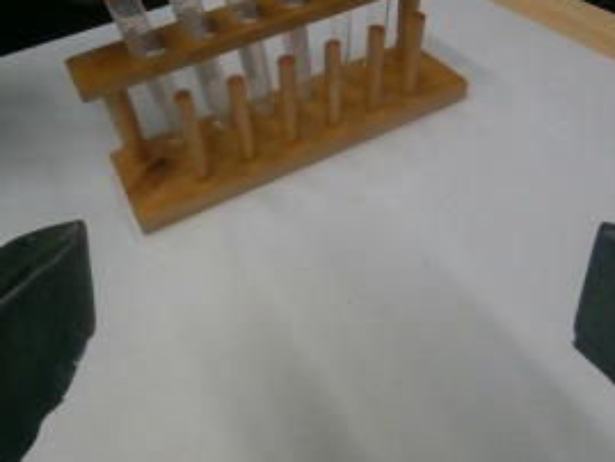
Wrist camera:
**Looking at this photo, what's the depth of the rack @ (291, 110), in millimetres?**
Around 295 millimetres.

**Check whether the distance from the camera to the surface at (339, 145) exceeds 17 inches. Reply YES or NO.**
NO.

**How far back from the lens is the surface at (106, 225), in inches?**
Around 11.6 inches.

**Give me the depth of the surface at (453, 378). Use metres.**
Around 0.227 metres.

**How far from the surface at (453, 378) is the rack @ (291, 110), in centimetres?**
Around 17.1 centimetres.

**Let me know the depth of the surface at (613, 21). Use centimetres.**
Around 45.1 centimetres.

